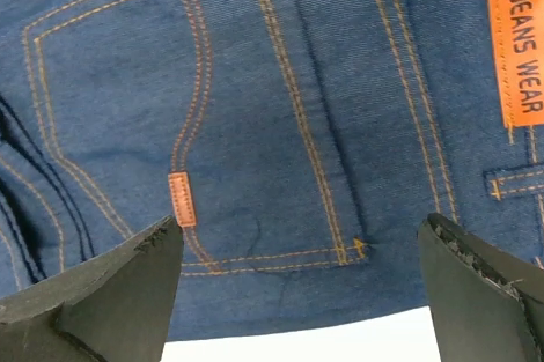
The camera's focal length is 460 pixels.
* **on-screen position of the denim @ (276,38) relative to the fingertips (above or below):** above
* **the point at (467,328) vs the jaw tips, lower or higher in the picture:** lower
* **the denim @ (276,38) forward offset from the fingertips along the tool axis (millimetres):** 77
